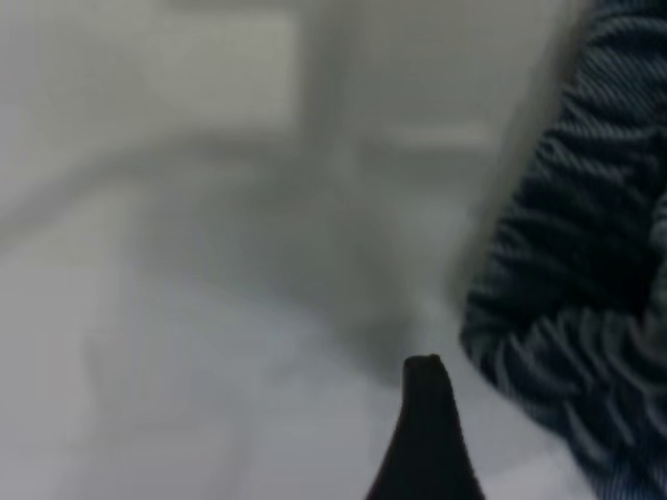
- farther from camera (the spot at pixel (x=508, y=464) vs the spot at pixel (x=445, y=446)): the spot at pixel (x=508, y=464)
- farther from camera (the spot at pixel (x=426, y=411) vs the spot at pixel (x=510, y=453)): the spot at pixel (x=510, y=453)
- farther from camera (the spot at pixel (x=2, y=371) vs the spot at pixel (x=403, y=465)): the spot at pixel (x=2, y=371)
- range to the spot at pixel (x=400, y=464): 3.5 inches
